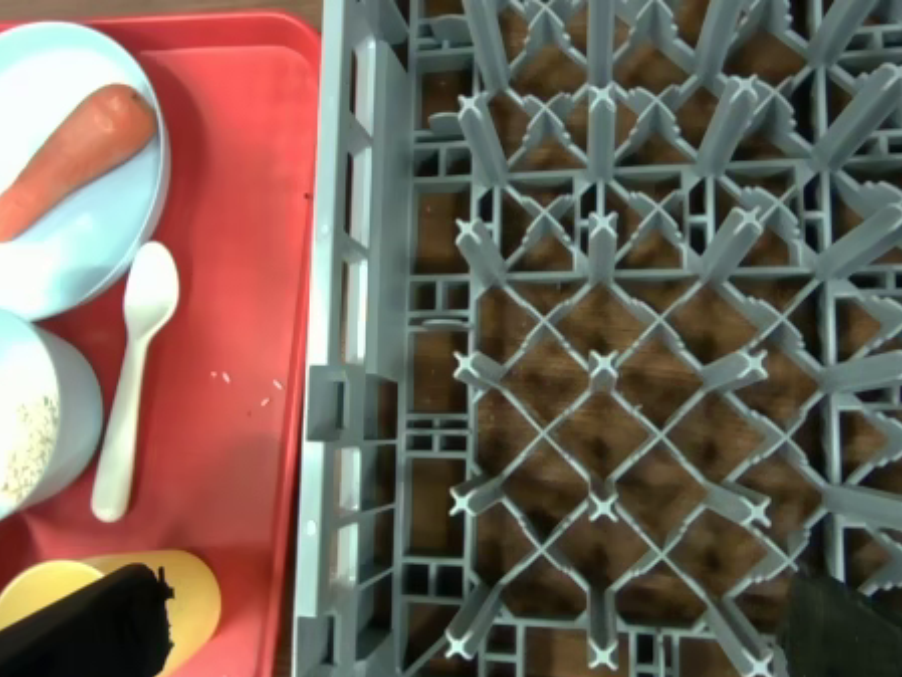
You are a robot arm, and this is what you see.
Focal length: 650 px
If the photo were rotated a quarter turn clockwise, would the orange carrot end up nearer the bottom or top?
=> Top.
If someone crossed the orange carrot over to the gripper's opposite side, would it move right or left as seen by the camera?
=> Right.
